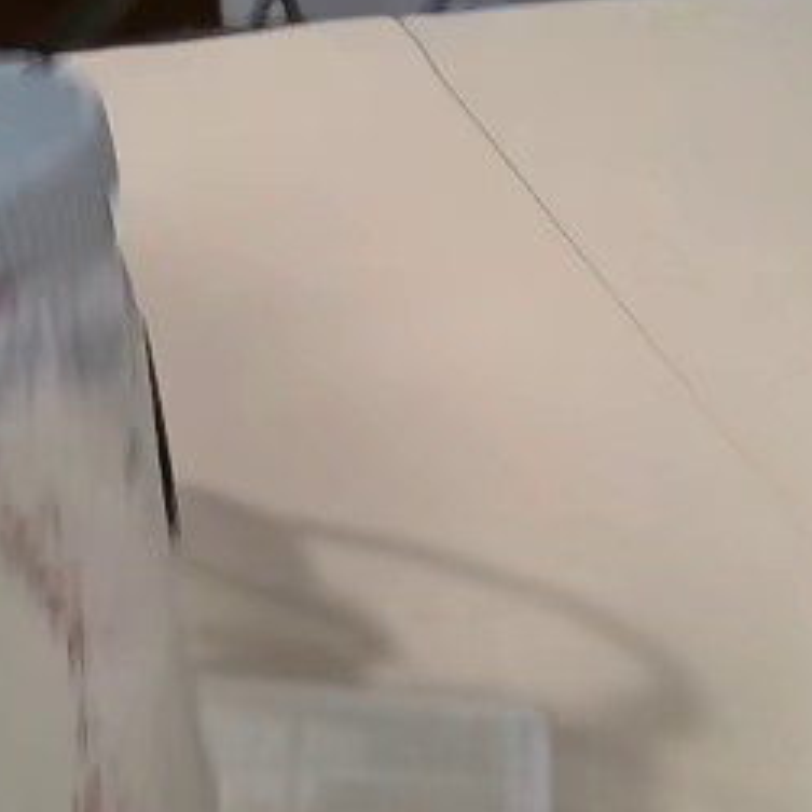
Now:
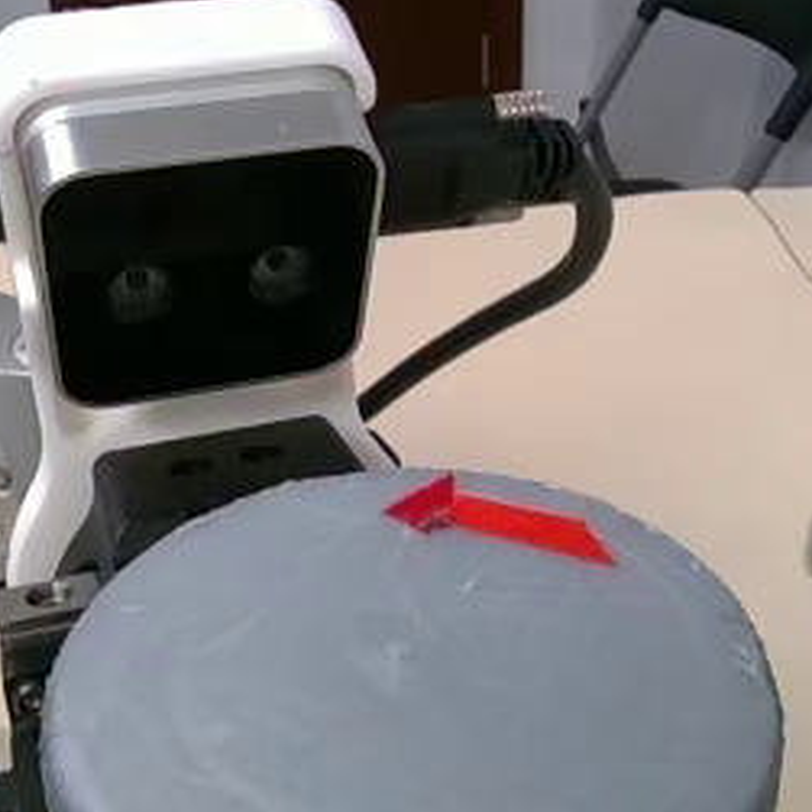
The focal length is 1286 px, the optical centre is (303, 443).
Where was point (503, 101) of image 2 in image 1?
out of view
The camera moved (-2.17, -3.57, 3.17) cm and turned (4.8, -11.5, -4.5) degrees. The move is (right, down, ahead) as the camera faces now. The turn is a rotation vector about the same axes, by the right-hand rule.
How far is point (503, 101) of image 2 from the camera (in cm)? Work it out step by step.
Same point in image 1: out of view, so can't triangulate
Estimated depth ≈ 17.1 cm
